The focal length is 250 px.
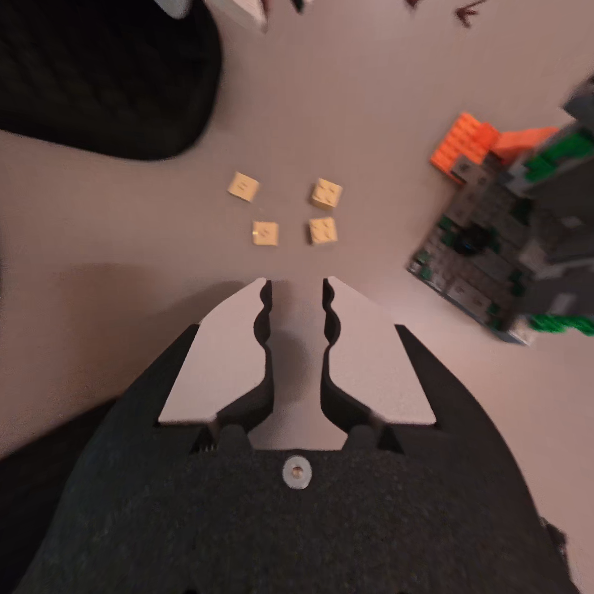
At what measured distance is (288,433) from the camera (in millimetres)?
177

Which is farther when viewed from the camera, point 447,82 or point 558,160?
point 447,82

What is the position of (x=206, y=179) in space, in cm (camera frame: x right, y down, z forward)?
(-6.6, -8.5, 18.2)

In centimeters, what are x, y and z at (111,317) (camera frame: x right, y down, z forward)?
(-12.8, 1.4, 17.2)

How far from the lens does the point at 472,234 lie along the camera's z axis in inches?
6.80

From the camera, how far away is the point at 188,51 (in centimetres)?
16.7

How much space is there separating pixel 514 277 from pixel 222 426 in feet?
0.745

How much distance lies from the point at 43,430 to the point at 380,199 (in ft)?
0.935

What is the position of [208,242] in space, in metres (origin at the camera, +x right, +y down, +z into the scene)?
(-0.064, -0.039, 0.179)

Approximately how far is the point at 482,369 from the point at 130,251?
273 mm

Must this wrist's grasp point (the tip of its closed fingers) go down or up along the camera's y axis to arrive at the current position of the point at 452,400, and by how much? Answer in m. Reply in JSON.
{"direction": "down", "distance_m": 0.036}

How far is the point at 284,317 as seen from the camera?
18.1 centimetres

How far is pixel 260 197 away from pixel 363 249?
0.085 metres

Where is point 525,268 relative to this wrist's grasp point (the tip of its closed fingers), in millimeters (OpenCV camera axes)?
(174, -14, 46)

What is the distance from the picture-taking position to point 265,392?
0.071 meters

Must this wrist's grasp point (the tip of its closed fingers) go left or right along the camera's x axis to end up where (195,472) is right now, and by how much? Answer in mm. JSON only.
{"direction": "left", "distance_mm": 20}

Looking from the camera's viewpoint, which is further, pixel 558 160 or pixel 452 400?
pixel 558 160

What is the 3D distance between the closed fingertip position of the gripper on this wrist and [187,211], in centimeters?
10.2

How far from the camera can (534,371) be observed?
19.2 centimetres

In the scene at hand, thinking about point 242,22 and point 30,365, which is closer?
point 242,22

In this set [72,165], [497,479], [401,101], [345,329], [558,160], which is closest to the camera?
[497,479]

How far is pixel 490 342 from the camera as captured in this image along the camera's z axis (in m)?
0.191

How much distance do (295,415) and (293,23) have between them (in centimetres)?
29.5

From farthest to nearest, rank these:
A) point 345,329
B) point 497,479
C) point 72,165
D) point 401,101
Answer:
point 401,101 → point 72,165 → point 345,329 → point 497,479

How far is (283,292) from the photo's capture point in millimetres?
182

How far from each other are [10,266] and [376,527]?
25.0 cm

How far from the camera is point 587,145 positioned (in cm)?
13.9
